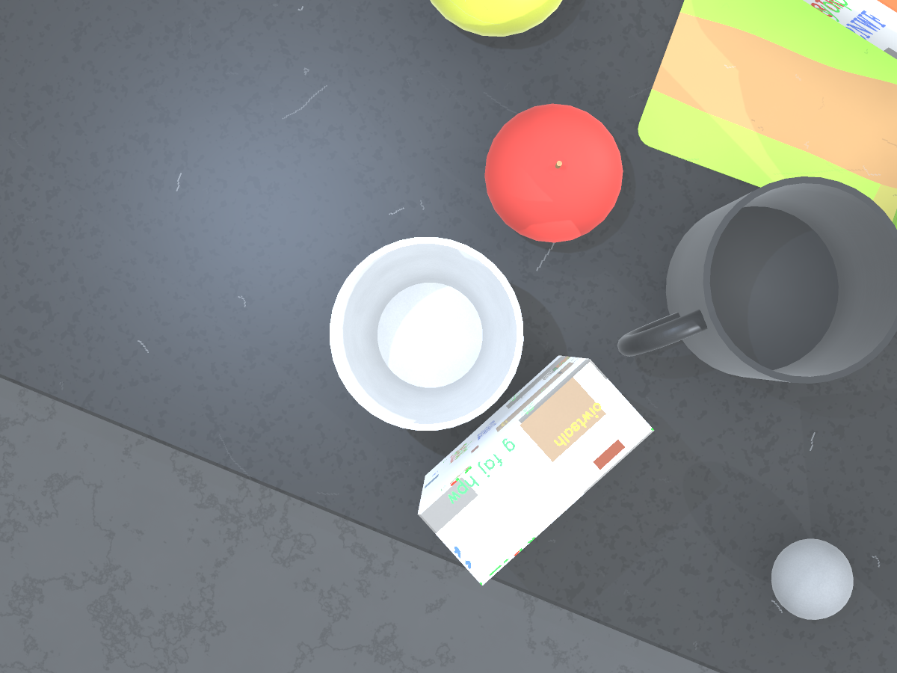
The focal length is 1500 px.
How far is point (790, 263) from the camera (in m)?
0.764
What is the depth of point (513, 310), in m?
0.660
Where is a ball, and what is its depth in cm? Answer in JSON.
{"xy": [812, 579], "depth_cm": 72.8}
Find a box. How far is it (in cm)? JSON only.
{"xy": [529, 463], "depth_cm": 59.3}
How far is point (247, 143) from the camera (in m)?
0.769
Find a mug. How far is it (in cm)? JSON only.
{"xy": [783, 285], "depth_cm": 76.4}
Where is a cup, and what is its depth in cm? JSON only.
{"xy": [426, 333], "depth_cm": 76.4}
